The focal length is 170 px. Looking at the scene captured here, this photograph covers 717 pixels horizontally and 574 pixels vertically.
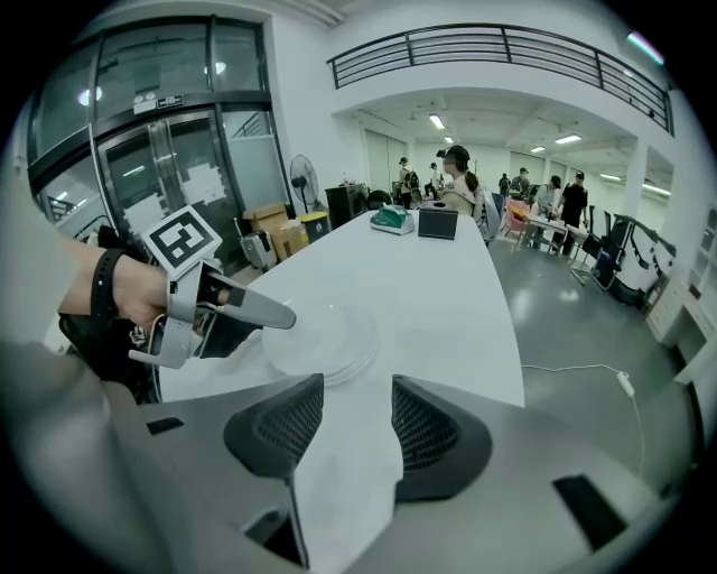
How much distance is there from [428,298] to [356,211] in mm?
2922

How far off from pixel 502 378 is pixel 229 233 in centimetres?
297.0

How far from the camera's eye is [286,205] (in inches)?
103.98

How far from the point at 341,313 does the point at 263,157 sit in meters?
3.208

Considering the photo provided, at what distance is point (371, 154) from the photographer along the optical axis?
12.347ft

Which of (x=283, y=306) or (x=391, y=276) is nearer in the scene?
(x=283, y=306)

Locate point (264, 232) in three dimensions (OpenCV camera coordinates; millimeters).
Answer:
(-1153, -746, 1830)

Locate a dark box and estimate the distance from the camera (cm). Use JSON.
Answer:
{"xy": [438, 221], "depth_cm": 48.4}

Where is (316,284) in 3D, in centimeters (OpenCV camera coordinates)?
(-10.0, -2.3, 38.2)

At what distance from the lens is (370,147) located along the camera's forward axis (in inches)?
143.07

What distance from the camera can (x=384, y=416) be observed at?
158 mm

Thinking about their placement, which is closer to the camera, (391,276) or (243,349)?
(243,349)

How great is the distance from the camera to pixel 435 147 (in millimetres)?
4490

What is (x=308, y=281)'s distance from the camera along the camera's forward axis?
1.301ft

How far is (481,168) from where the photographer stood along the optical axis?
162.04 inches

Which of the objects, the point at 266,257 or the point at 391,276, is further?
the point at 266,257

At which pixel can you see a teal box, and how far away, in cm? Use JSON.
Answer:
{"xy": [392, 221], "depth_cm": 57.3}

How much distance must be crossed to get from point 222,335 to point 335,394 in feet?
0.518

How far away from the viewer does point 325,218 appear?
229.9 centimetres
